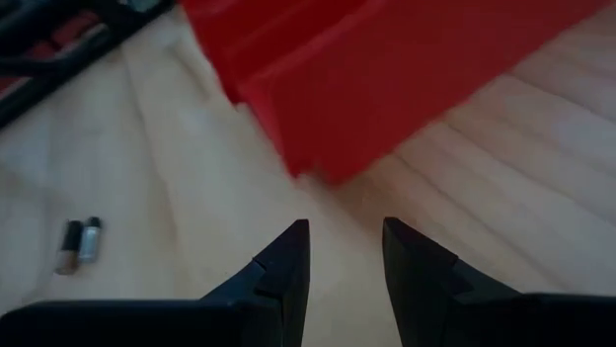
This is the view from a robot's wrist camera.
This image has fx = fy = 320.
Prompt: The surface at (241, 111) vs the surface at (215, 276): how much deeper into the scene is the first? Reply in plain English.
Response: How much farther the surface at (241, 111) is than the surface at (215, 276) from the camera: 94 millimeters.

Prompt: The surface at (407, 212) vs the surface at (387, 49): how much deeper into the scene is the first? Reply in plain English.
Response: How much farther the surface at (407, 212) is than the surface at (387, 49) from the camera: 24 millimeters.

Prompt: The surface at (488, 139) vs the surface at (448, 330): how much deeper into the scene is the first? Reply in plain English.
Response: How much farther the surface at (488, 139) is than the surface at (448, 330) from the camera: 131 millimeters.

